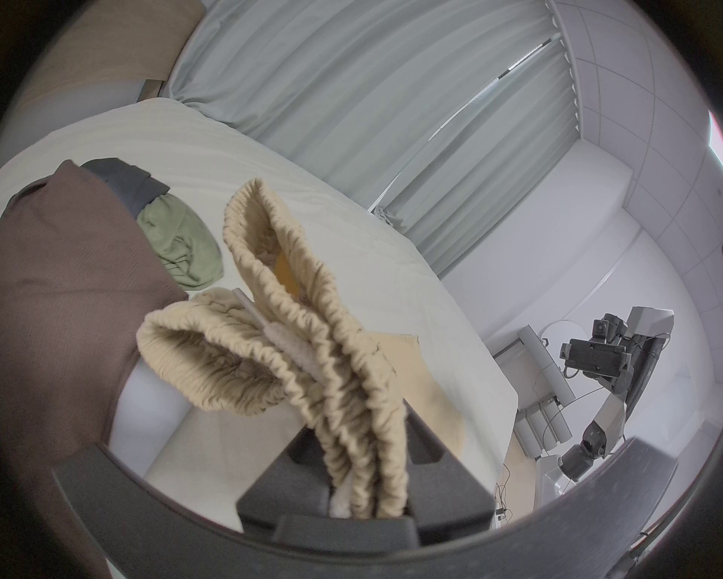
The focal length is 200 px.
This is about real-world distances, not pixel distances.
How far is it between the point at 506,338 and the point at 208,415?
2.661 metres

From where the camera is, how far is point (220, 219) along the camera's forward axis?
274mm

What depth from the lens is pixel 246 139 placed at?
0.695m

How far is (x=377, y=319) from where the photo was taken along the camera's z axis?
0.404 m

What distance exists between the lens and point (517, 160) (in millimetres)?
1270

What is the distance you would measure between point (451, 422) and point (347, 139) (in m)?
1.307

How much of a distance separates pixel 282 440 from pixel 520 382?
2.825 meters

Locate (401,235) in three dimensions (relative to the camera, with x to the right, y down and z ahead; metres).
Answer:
(0.328, -0.442, 1.563)

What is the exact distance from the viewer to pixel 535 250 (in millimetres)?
1615

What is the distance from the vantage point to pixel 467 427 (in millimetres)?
348

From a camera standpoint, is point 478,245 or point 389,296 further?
point 478,245

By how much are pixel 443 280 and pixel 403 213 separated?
1.087 metres

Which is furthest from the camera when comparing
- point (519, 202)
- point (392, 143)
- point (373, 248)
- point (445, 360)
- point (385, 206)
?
point (519, 202)

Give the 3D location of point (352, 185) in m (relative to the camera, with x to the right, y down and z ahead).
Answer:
(-0.058, -0.685, 1.194)

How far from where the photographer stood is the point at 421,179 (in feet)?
4.197

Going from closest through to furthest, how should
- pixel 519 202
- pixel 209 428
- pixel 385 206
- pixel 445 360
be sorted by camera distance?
pixel 209 428 < pixel 445 360 < pixel 385 206 < pixel 519 202

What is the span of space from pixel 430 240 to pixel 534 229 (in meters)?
1.208

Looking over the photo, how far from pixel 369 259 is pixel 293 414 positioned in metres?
0.509

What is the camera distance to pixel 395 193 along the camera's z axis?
1329mm

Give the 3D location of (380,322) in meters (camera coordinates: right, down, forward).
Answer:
(0.040, 0.070, 0.404)

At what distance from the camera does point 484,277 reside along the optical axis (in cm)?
193.9

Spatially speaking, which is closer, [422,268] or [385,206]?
[422,268]

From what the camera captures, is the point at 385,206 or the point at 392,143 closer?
the point at 392,143
